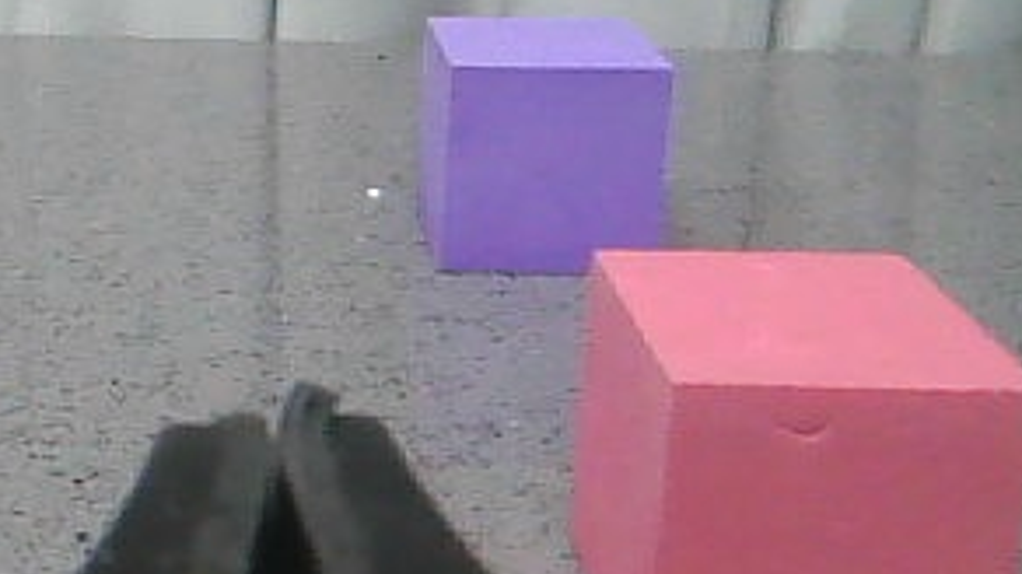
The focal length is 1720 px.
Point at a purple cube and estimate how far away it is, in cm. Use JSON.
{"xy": [540, 110], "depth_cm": 46.4}
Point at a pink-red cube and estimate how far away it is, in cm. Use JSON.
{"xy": [806, 439], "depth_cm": 27.4}
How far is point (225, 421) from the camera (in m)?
0.113
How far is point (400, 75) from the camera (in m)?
0.680
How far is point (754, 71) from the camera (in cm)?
70.0
